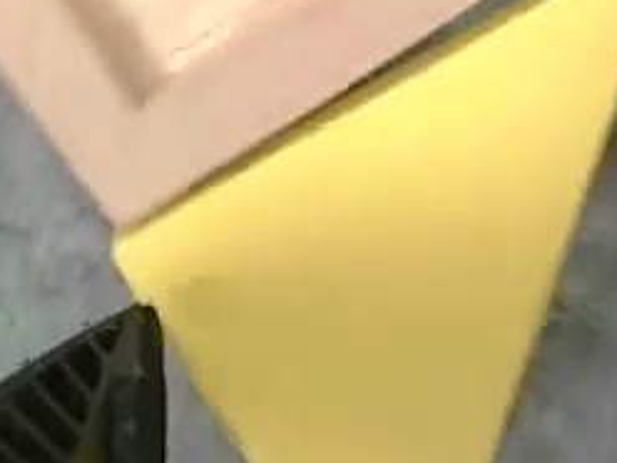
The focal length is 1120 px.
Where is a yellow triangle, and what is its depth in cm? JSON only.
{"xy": [416, 292], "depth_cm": 13.3}
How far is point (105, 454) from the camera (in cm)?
11.1
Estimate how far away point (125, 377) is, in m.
0.113
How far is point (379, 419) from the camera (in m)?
0.137
